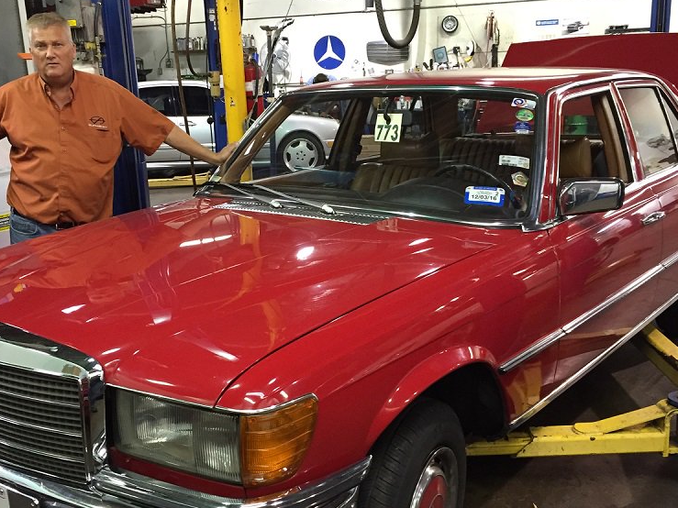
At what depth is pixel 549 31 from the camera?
43.4 ft

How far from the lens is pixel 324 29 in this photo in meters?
14.2

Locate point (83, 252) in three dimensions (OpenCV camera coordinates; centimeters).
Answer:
(-86, 0, 241)

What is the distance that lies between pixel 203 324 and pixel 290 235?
772mm

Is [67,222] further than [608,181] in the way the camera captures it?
Yes

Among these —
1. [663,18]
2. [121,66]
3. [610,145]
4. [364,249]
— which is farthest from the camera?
[663,18]

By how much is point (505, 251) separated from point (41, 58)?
7.62 ft

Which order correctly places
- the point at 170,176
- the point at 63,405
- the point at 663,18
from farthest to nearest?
the point at 170,176, the point at 663,18, the point at 63,405

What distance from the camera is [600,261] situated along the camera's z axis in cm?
271

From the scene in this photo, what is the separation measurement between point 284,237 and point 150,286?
565 millimetres

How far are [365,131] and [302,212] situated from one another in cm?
59

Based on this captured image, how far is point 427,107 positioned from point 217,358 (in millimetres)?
1678

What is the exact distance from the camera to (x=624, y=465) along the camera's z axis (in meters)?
3.00

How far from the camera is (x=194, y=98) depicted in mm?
11564

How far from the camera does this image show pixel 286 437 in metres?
1.54

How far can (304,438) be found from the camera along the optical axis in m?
1.57

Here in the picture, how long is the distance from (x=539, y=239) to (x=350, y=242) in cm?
63

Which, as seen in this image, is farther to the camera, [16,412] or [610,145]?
[610,145]

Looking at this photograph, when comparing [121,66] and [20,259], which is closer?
[20,259]

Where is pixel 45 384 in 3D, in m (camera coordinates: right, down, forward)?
(-0.70, 0.31, 1.67)

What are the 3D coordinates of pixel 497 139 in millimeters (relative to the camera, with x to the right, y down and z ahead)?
(590, -424, 2724)

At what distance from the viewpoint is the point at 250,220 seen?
2.70 meters

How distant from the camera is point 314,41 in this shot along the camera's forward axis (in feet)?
46.8
